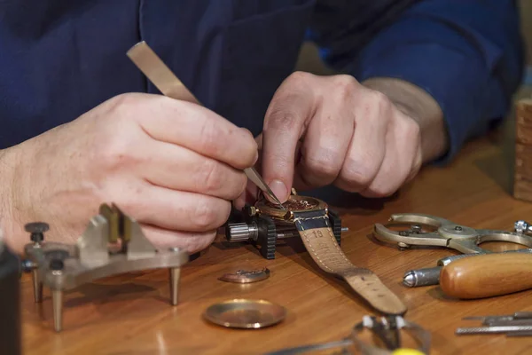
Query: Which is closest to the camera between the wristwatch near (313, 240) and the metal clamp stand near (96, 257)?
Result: The metal clamp stand
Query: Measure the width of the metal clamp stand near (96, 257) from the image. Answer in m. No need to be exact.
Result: 0.08 m
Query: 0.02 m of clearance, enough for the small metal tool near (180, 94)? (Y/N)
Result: Y
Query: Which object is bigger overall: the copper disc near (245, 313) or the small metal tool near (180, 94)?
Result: The small metal tool
